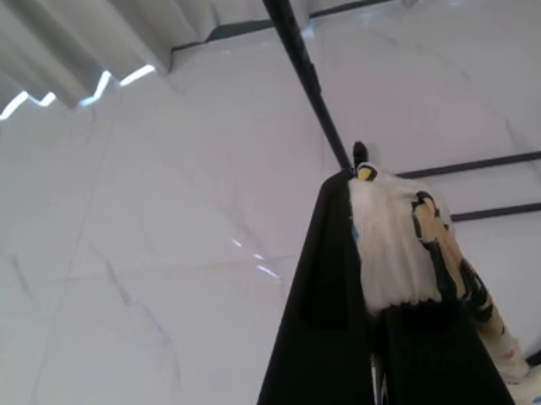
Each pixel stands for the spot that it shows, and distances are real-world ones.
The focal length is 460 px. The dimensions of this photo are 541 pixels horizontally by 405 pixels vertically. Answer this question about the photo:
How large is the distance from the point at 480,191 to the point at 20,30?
5.067 ft

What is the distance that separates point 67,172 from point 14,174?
24.5 cm

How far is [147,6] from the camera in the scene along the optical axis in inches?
64.67

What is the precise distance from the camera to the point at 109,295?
1367mm

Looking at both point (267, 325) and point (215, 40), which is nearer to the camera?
point (267, 325)

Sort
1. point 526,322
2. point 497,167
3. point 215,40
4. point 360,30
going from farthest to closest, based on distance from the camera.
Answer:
point 215,40, point 360,30, point 497,167, point 526,322

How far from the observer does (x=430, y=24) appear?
1.421m

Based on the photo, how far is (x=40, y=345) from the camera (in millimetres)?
1370

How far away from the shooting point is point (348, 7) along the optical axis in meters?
1.565

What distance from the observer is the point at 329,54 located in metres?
1.517

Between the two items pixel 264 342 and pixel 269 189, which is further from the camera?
pixel 269 189

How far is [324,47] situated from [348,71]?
0.500ft

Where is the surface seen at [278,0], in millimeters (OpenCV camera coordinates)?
(14, -295, 668)

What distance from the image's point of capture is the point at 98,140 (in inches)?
67.48

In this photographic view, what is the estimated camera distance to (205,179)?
57.05 inches

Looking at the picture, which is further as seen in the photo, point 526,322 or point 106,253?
point 106,253

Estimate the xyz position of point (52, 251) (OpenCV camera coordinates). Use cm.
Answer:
(-68.1, 15.6, 153.0)

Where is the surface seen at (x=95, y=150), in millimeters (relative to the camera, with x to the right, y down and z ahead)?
(-611, -186, 1693)

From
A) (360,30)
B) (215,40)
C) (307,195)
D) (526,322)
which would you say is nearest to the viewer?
(526,322)

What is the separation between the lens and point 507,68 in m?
1.242

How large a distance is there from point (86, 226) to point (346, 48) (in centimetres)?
102.3

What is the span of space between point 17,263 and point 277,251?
89.1cm

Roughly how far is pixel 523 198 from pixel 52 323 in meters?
1.328
